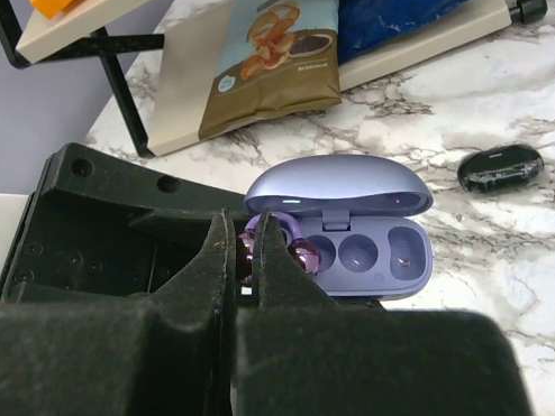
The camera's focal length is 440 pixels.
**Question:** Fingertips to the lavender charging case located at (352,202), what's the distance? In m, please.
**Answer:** 0.035

